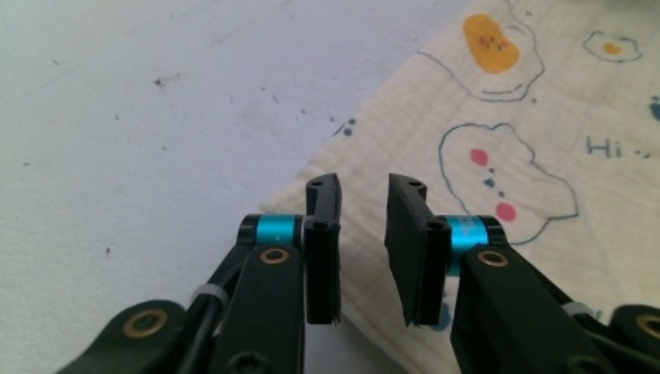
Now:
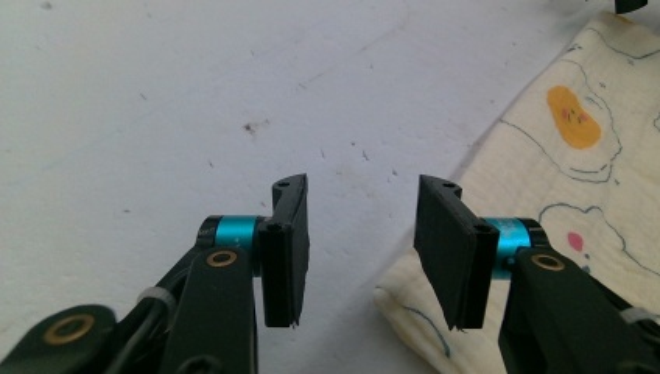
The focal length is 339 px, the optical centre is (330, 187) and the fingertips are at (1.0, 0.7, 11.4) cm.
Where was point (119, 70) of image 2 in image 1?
[33, 41]
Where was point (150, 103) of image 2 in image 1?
[62, 68]
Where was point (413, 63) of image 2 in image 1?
[335, 11]
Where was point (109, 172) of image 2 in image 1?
[13, 131]
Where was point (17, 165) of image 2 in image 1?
out of view
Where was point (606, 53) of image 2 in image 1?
out of view
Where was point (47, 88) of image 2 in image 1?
out of view
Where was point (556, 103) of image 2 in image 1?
[473, 31]
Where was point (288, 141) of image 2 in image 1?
[197, 91]
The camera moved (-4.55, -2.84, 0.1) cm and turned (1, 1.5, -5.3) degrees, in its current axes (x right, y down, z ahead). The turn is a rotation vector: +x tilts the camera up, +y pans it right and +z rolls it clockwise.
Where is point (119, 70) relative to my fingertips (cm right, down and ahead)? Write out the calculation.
Same point in image 1: (33, 41)
Lens distortion: small
Corrected for the turn = (33, 41) rotated by (-1, -1.5, 5.3) degrees = (34, 17)
Parallax in x = 34 - 119 = -85 px
Pixels from centre = 34 - 330 = -296 px
Depth = (focal length * move right - pixels from centre * move ahead) / parallax = (339 * (-4.55) - (-296) * 0.1) / (-85) = (-1542.45 - (-29.6)) / (-85) = -1512.85 / (-85) = 17.8 cm
Right of the camera = (x - centre x) * depth / focal length = (119 - 330) * 17.8 / 339 = -11.1 cm
Down from the camera = (y - centre y) * depth / focal length = (70 - 187) * 17.8 / 339 = -6.1 cm
Offset = (right, down, depth) - fingertips = (-11.1, -6.1, 17.8) - (1.0, 0.7, 11.4) = (-12.1, -6.8, 6.4) cm
Between the fingers? no
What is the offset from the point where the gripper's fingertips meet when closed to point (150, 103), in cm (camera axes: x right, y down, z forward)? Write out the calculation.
Same point in image 1: (62, 68)
Lens distortion: small
Corrected for the turn = (62, 68) rotated by (-1, -1.5, 5.3) degrees = (61, 47)
Parallax in x = 61 - 150 = -89 px
Pixels from centre = 61 - 330 = -269 px
Depth = (focal length * move right - pixels from centre * move ahead) / parallax = (339 * (-4.55) - (-269) * 0.1) / (-89) = (-1542.45 - (-26.9)) / (-89) = -1515.55 / (-89) = 17.0 cm
Right of the camera = (x - centre x) * depth / focal length = (150 - 330) * 17.0 / 339 = -9.0 cm
Down from the camera = (y - centre y) * depth / focal length = (103 - 187) * 17.0 / 339 = -4.2 cm
Offset = (right, down, depth) - fingertips = (-9.0, -4.2, 17.0) - (1.0, 0.7, 11.4) = (-10.0, -4.9, 5.6) cm
Between the fingers? no
